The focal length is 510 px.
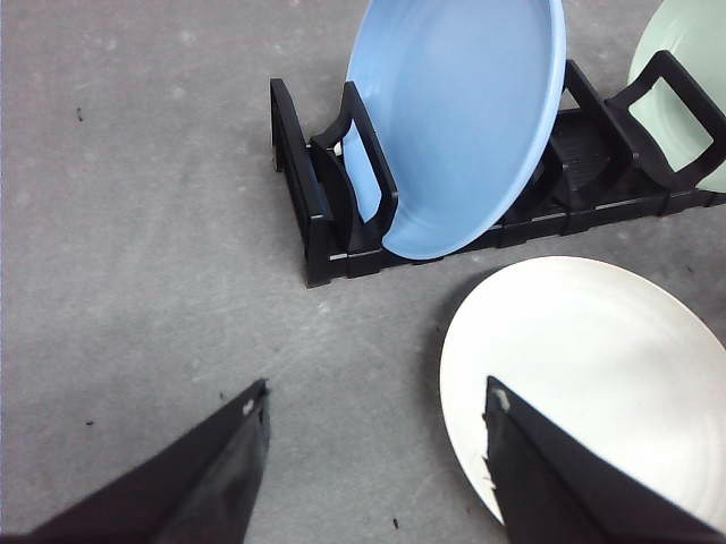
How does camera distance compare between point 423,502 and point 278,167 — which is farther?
point 278,167

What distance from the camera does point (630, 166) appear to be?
1.182 ft

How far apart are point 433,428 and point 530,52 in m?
0.223

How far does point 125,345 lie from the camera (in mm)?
322

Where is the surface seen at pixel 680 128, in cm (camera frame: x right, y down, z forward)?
(25.7, -12.1, 44.0)

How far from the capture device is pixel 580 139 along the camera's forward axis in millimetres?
450

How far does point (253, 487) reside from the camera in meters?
0.110

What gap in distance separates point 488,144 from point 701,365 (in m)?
0.218

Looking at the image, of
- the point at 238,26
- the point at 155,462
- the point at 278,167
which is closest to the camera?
the point at 155,462

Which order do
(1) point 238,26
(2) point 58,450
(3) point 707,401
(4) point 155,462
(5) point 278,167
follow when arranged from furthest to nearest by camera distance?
(1) point 238,26, (5) point 278,167, (3) point 707,401, (2) point 58,450, (4) point 155,462

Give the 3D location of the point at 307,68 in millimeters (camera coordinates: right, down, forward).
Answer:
(-65, -188, 480)

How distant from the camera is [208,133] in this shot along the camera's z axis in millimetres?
422

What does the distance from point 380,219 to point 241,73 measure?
8.94 inches

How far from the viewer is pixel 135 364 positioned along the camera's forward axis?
31.6 centimetres

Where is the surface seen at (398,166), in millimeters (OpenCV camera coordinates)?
(15, -78, 379)

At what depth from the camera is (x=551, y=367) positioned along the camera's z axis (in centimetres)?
35.0

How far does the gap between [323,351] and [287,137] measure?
0.460ft

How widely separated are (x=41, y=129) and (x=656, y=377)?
490 mm

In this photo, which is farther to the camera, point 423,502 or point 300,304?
point 300,304

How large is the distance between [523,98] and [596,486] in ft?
0.765

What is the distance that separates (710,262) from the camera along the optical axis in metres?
0.420

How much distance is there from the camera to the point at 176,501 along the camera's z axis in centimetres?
7.6
